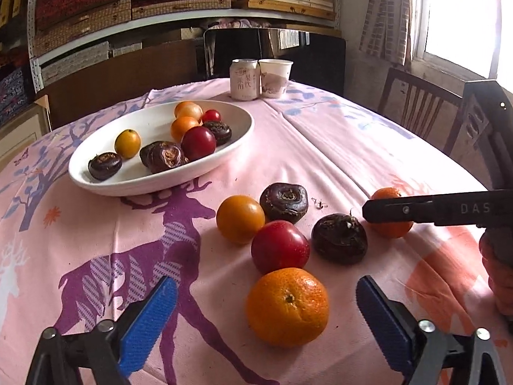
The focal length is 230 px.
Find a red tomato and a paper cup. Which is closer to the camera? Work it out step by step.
Red tomato: pixel (280, 246), depth: about 14.0 cm
Paper cup: pixel (276, 71), depth: about 41.0 cm
Depths: 14.0 < 41.0
Closer to the camera: red tomato
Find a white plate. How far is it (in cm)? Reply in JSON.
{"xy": [152, 123], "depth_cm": 33.8}
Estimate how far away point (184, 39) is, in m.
0.868
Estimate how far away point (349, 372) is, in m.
0.107
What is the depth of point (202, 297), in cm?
14.6
